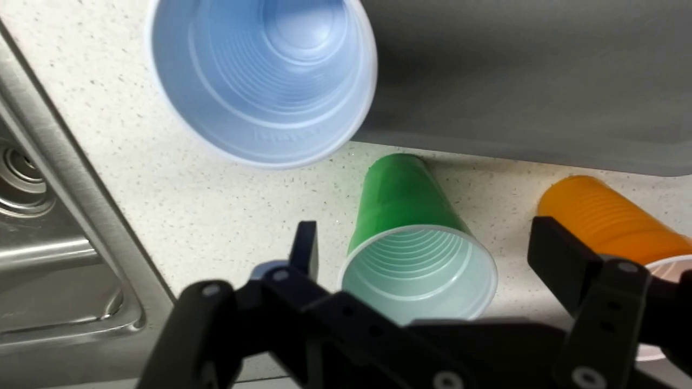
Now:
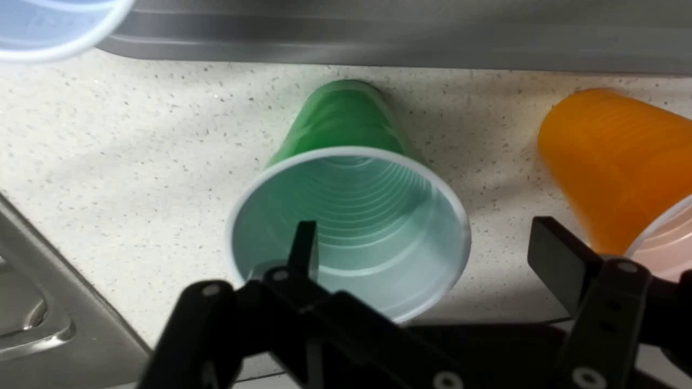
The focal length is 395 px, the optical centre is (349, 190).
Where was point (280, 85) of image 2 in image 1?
[354, 153]
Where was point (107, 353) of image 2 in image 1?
hidden
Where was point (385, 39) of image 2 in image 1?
[438, 132]
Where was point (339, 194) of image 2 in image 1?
[393, 238]
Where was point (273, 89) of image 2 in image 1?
[349, 155]
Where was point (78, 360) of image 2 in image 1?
[138, 348]
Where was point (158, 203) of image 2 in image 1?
[241, 228]
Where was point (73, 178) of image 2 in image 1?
[180, 203]
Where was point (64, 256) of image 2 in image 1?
[153, 262]
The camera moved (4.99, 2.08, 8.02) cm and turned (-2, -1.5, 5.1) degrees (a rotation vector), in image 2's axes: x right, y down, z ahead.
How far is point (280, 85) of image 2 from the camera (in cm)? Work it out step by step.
In image 1: (354, 153)
Lens distortion: small
Without the rotation = (354, 153) rotated by (2, 1.5, -5.1) degrees = (360, 138)
Shift in x = 360 - 280 = 80 px
Pixels from centre = 360 - 349 = 11 px
Depth = (focal length × move right - pixels from centre × move ahead) / shift = (395 × 4.99 - 11 × 8.02) / 80 = (1971.05 - 88.22) / 80 = 1882.83 / 80 = 23.5 cm
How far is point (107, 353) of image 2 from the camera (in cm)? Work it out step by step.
In image 1: hidden, so can't triangulate
Estimated depth ≈ 37.6 cm
